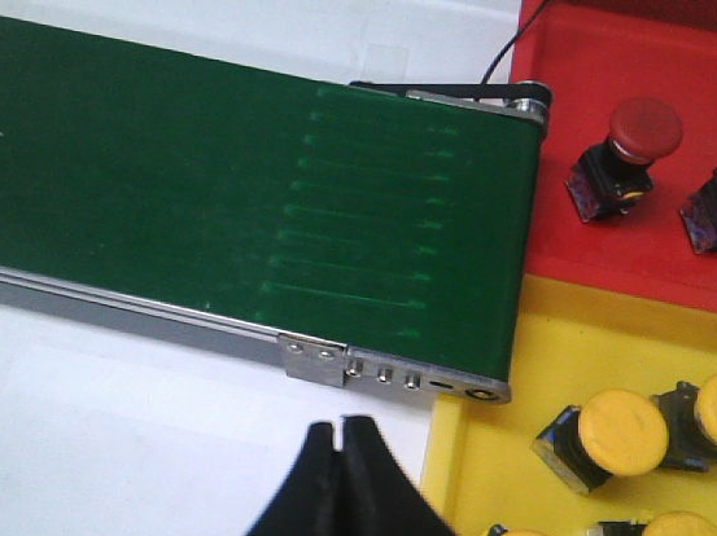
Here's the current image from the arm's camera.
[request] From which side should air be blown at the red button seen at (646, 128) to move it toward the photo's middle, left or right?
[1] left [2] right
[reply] 2
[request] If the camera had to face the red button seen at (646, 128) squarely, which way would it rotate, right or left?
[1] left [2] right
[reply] 2
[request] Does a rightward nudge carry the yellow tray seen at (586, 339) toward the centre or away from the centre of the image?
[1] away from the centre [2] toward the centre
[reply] 1
